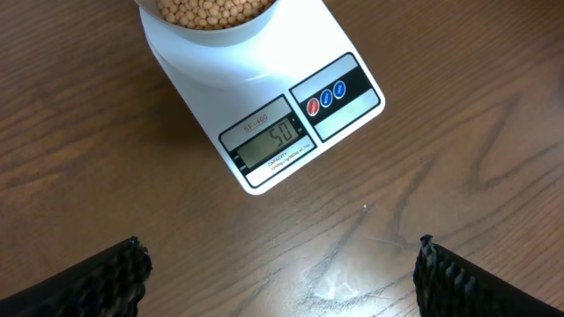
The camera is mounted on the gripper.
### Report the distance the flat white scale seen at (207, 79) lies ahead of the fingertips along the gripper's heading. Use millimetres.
About 164 millimetres, forward only.

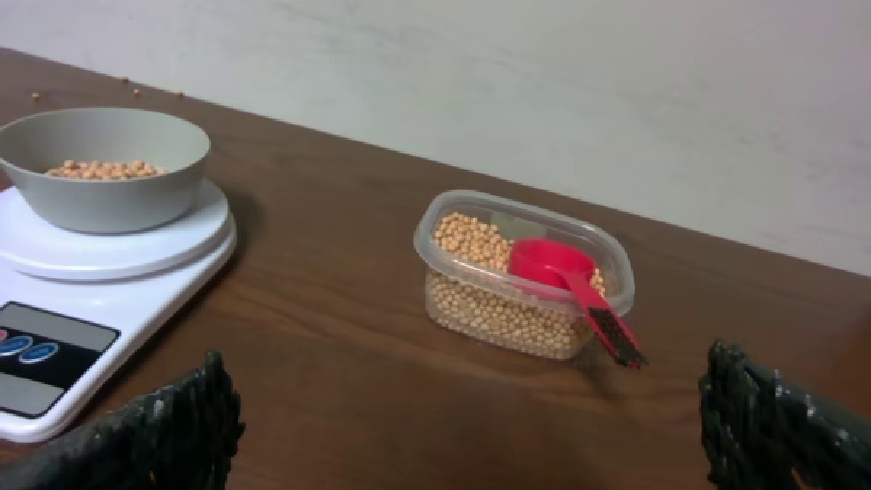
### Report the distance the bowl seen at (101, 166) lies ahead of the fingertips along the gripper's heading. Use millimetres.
About 256 millimetres, forward only.

